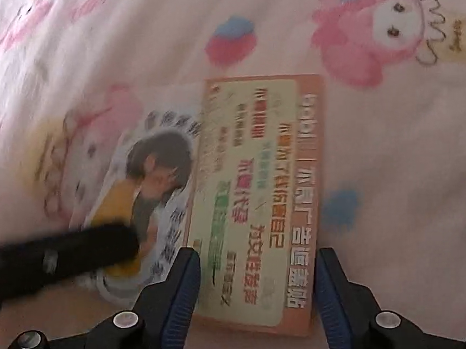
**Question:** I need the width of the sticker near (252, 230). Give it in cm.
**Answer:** 5.2 centimeters

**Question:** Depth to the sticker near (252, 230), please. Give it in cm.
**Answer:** 13.1 centimeters

